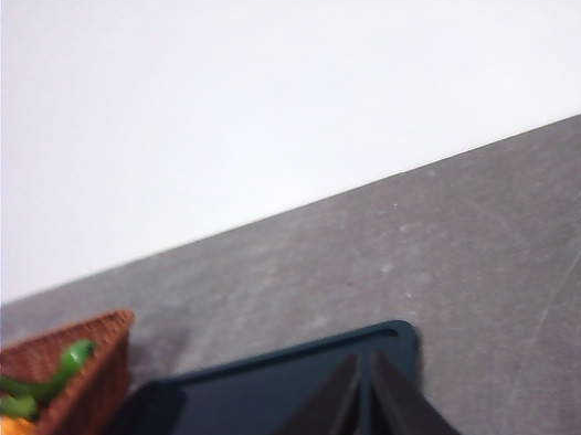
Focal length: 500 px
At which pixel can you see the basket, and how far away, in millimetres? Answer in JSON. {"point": [65, 403], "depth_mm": 367}
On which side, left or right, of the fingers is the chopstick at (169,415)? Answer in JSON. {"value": null}
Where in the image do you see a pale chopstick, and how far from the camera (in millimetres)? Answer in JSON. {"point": null, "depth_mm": null}
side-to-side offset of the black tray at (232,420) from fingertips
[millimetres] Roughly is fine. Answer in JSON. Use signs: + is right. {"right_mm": -96}
